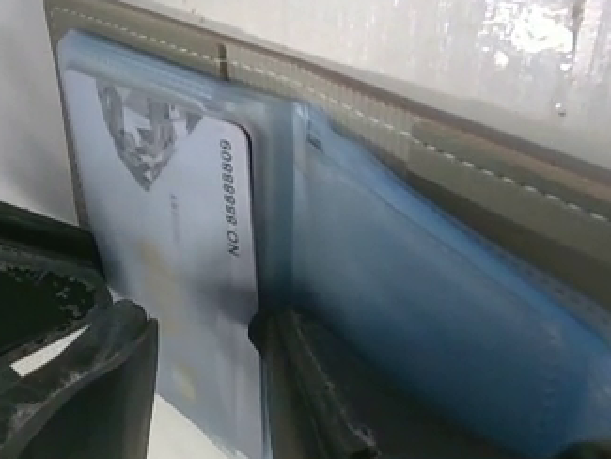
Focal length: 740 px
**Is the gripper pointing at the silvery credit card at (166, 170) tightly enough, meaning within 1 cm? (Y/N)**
N

